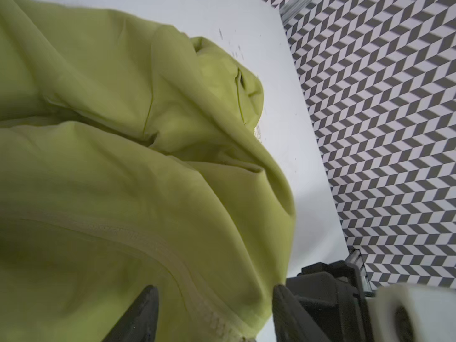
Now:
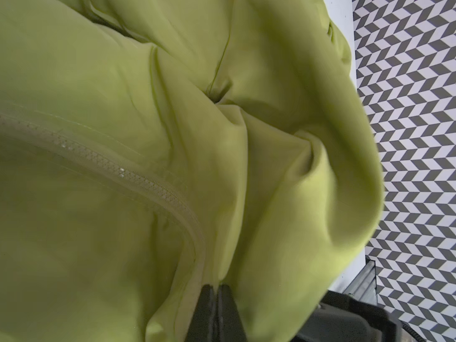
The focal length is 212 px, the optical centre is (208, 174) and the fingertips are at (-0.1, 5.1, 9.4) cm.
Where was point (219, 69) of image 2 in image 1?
[147, 122]
